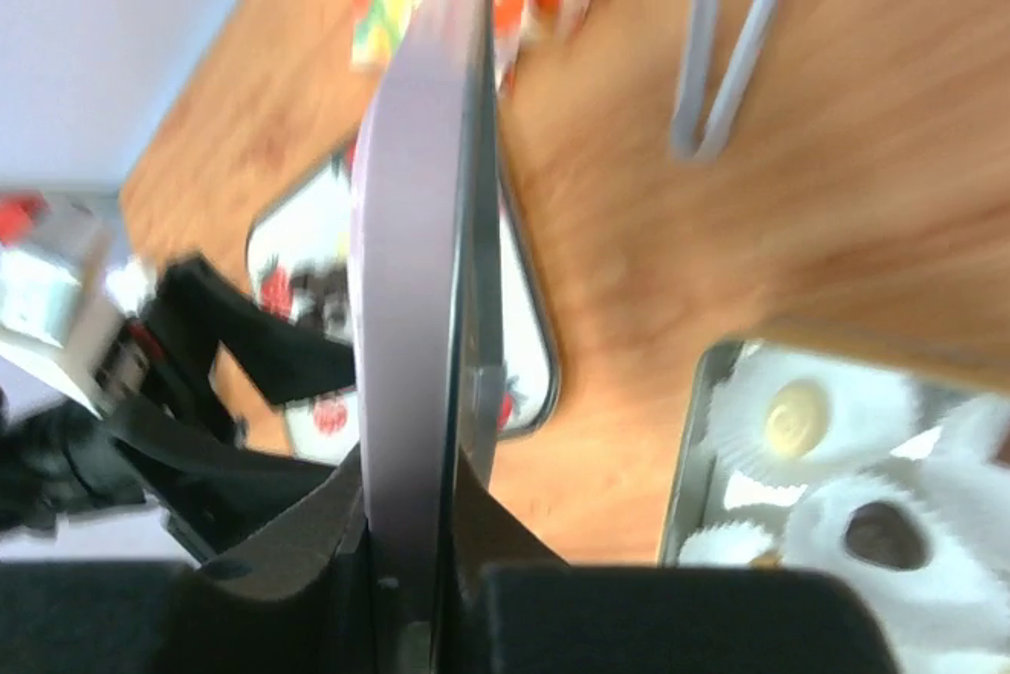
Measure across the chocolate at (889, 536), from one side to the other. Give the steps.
Physical size ≈ 2.9 cm
Opposite edges: (880, 566), (899, 508)
Apparent size = √((899 − 880)² + (566 − 508)²) = 61 px
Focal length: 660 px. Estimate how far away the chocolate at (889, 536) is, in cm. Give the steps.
Distance from the camera = focal length × physical size / apparent size = 660 × 2.9 / 61 = 31.4 cm
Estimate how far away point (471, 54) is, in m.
0.085
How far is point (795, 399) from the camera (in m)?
0.319
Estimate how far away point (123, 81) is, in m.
0.748
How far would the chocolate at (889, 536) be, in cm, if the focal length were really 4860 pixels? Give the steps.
Distance from the camera = focal length × physical size / apparent size = 4860 × 2.9 / 61 = 231.0 cm
